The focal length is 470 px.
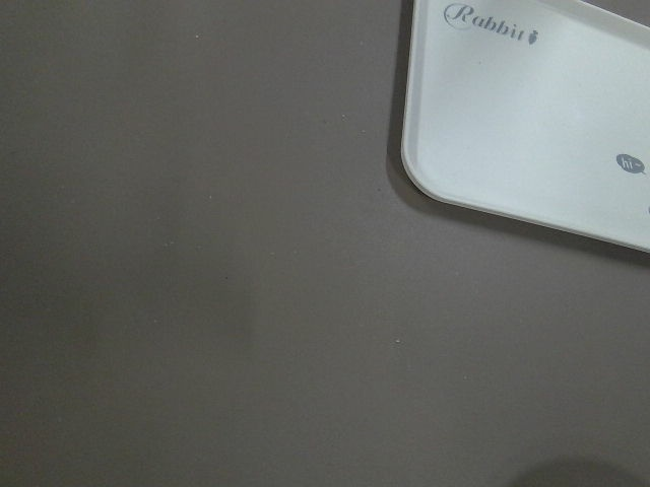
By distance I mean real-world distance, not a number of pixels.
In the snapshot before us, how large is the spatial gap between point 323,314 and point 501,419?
0.131m

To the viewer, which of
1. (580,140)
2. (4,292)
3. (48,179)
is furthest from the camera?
(580,140)

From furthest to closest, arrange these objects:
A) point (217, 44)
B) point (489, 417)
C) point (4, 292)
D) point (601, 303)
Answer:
point (601, 303) > point (217, 44) > point (489, 417) > point (4, 292)

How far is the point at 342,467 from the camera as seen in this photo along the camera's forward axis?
0.263 m

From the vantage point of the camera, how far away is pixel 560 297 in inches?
13.19

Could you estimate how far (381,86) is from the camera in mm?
347

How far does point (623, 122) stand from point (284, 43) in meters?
0.295

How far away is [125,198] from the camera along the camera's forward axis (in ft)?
0.899

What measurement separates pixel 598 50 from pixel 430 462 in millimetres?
384

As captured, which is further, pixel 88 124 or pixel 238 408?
pixel 88 124

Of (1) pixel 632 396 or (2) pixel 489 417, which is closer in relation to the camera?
(2) pixel 489 417

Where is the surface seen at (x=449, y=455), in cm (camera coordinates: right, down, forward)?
(7.4, 12.4, 28.1)

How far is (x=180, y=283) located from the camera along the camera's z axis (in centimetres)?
26.8

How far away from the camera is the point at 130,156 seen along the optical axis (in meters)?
0.282

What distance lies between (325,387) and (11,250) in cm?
18.6

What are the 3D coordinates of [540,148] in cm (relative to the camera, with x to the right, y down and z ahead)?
(16.8, -7.6, 36.9)

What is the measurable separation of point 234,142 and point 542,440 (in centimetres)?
27.4

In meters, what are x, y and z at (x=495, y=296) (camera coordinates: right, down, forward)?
(0.115, 0.034, 0.321)

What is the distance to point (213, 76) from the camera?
0.312 metres

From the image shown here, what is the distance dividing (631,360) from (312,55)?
1.036ft

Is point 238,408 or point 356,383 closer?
point 238,408

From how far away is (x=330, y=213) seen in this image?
30.6 centimetres

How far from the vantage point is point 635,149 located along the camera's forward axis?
39.8cm
